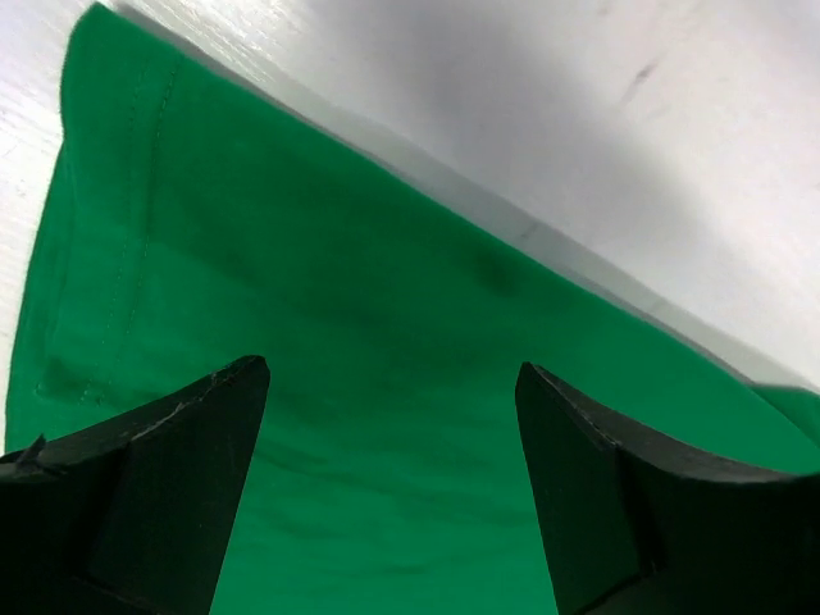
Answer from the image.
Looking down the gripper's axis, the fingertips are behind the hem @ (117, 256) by 0.031 m.
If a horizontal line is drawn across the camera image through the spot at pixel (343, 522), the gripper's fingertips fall above it.
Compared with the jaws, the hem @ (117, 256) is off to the left.
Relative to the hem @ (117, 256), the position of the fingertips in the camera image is lower.
